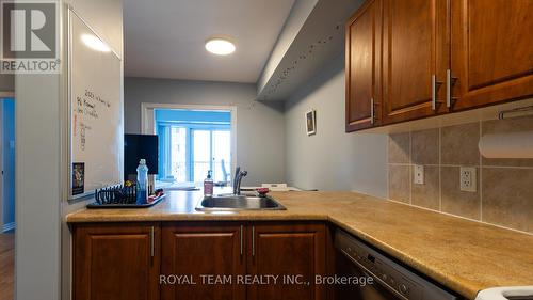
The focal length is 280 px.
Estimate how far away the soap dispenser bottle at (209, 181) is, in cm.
215.0
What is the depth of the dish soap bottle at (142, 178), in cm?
167.6
